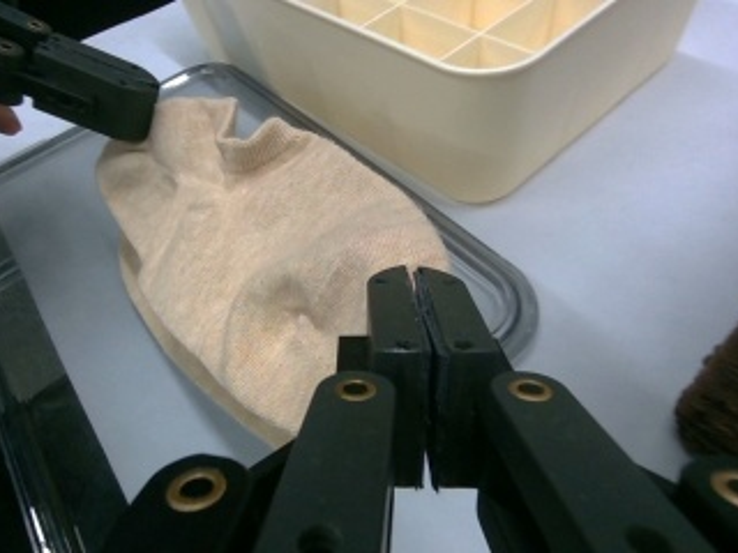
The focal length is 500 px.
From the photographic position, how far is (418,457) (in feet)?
0.238

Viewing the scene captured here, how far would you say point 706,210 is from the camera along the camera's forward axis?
222mm

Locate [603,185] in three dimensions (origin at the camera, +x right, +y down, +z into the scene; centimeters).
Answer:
(11.2, -4.4, 23.9)

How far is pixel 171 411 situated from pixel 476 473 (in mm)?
158

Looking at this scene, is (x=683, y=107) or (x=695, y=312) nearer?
(x=695, y=312)

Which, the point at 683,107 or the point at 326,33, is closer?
the point at 326,33

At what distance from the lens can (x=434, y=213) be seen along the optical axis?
0.238 meters

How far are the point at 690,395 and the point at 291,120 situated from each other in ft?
0.792

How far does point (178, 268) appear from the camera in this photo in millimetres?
178

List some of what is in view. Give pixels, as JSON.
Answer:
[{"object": "sock", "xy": [261, 252]}]

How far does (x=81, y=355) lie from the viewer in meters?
0.220

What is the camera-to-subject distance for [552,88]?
0.202 meters

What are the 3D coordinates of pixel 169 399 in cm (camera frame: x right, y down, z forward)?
(-8.0, 5.0, 20.1)

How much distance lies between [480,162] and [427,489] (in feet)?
0.438

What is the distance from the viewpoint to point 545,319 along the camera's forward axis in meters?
0.201

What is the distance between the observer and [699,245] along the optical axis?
21.2 centimetres

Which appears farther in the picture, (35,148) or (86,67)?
(35,148)

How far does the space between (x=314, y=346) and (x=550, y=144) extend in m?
0.175
